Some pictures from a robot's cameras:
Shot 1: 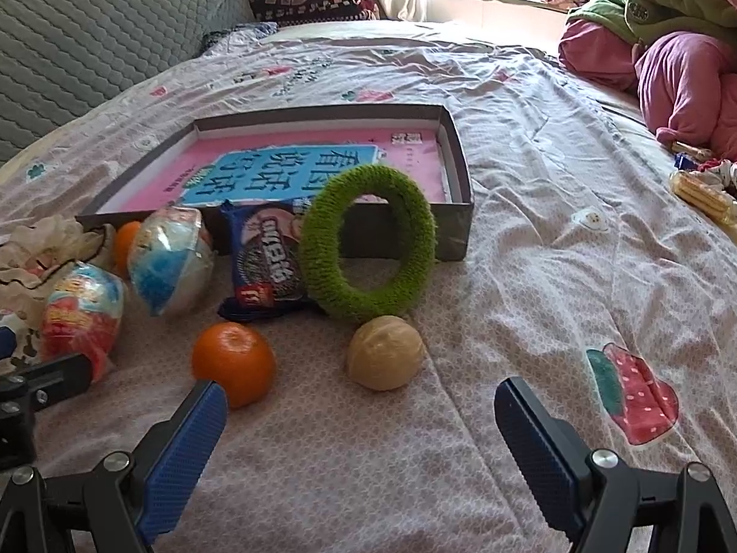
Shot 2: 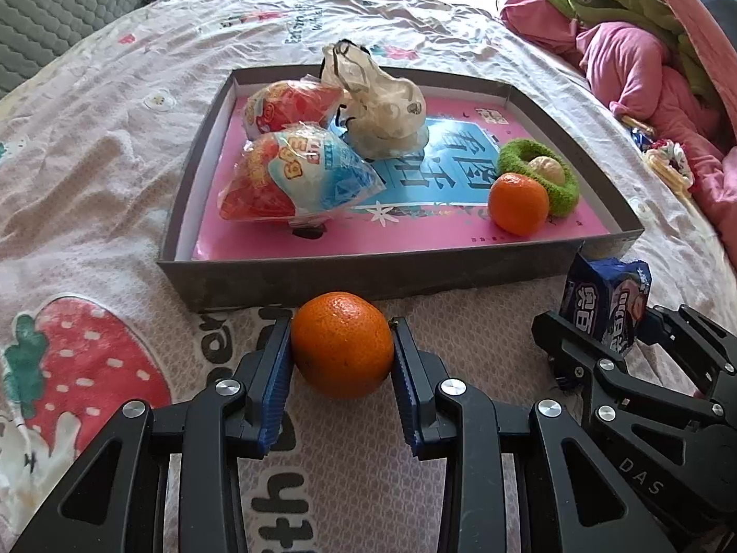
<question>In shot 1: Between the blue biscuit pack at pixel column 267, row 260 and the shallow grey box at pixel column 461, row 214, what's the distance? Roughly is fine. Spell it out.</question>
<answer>eleven centimetres</answer>
